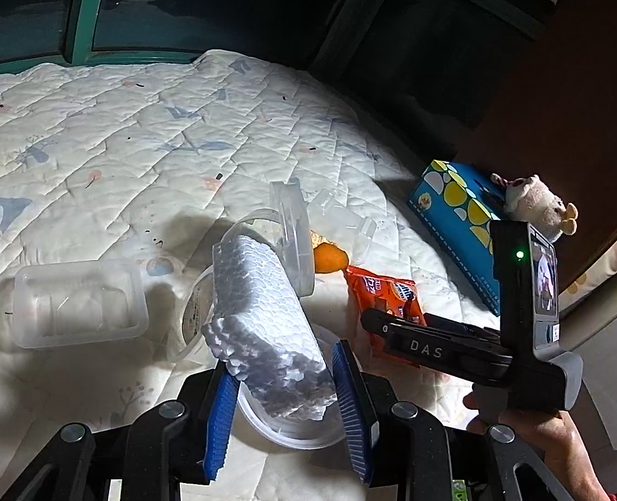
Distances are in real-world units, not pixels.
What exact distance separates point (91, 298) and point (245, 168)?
0.23m

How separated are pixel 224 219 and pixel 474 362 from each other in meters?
0.24

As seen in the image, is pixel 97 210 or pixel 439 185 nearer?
pixel 97 210

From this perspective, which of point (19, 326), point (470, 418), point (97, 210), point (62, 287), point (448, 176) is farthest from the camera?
point (448, 176)

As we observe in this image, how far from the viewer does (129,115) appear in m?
0.36

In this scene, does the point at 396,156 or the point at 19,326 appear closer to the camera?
the point at 19,326

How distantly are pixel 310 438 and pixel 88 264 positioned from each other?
0.662ft

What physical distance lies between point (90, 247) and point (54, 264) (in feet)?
0.11

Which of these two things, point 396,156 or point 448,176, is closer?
point 448,176

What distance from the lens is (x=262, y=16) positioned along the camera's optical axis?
0.60 m

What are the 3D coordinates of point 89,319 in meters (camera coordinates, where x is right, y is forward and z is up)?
(-0.147, 0.187, -0.046)

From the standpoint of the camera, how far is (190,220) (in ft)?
0.94

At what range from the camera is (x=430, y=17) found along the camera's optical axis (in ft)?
2.02

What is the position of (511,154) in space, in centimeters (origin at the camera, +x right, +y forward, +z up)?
(34.4, 47.3, 16.4)

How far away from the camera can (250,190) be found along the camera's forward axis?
1.163 ft

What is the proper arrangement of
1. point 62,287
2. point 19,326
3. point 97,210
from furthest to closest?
point 97,210 > point 62,287 > point 19,326

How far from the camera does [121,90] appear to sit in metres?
0.39

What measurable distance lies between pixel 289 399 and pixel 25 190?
296 millimetres

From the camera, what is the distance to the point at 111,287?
0.688 ft

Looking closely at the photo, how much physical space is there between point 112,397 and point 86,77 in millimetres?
474

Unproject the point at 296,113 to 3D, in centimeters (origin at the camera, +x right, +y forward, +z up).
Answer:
(-1.8, 55.9, 24.4)

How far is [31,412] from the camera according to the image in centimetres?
12.8

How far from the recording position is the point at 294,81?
25.91 inches
